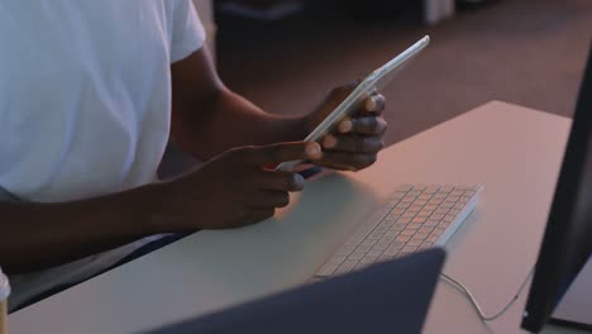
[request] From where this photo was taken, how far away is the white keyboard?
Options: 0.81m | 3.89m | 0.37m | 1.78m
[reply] 1.78m
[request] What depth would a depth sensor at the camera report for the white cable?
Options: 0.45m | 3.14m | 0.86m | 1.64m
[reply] 1.64m
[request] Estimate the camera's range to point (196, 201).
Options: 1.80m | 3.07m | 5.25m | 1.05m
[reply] 1.80m
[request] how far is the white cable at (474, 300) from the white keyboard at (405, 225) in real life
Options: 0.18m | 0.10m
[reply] 0.18m
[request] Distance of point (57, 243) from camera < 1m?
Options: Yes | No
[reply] No
